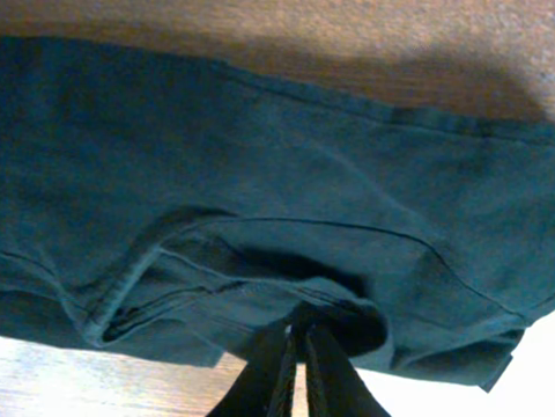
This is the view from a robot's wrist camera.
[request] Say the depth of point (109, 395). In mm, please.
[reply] approx. 212 mm
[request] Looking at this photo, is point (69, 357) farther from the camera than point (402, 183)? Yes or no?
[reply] yes
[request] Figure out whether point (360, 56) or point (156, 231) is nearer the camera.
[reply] point (360, 56)
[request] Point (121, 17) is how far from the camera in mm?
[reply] approx. 155 mm
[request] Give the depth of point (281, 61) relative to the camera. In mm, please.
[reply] approx. 152 mm
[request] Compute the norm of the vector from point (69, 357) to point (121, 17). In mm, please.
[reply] approx. 173 mm
